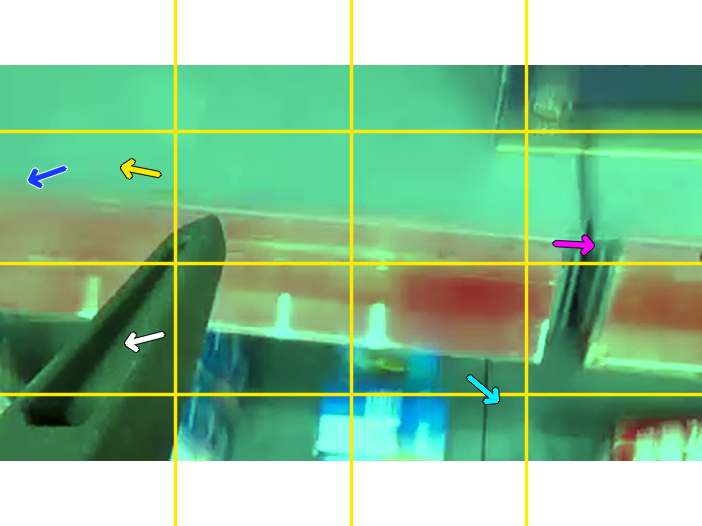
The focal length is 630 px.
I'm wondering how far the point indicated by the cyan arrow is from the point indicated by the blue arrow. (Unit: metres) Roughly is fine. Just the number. 0.46
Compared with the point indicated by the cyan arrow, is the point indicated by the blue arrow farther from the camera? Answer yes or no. no
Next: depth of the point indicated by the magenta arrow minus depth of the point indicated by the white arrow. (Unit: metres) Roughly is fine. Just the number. 0.12
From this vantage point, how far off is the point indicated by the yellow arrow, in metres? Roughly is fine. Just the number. 0.25
